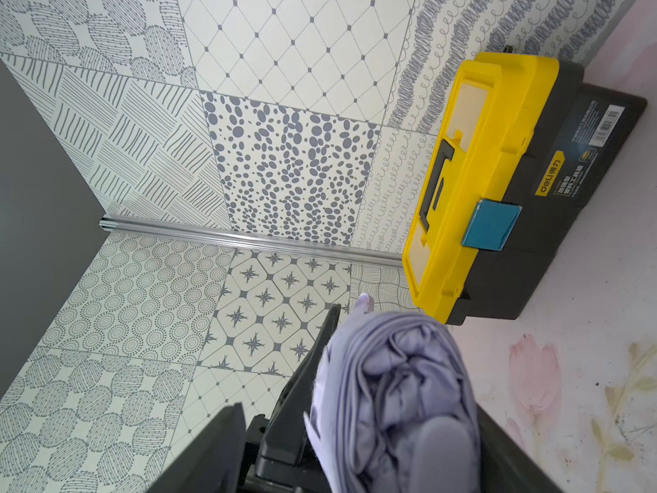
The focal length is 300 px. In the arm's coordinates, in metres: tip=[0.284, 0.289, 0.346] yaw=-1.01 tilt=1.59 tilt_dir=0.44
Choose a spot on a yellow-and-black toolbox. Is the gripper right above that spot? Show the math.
Yellow-and-black toolbox: at (485, 173)
Spot straight below the gripper: right of the picture
Error right in the picture ≈ 0.068 m (as if seen from straight overhead; perspective puts the point's pixel left of the landing spot)
Error up in the picture ≈ 0.300 m
Picture right, in the arm's axes = (cos(yaw), sin(yaw)) = (cos(-1.01), sin(-1.01)) = (0.532, -0.847)
Picture up, in the arm's axes = (-sin(yaw), cos(yaw)) = (0.847, 0.532)
Move = error right × picture right + error up × picture up = 0.068 × (0.532, -0.847) + 0.300 × (0.847, 0.532) = (0.290, 0.102) m
New position = tip + move = (0.284, 0.289) + (0.290, 0.102) = (0.574, 0.391) m
Length of the move = √(0.290² + 0.102²) = 0.307 m
Lined up (within 0.02 m)? 0.307 ≥ 0.02, so no
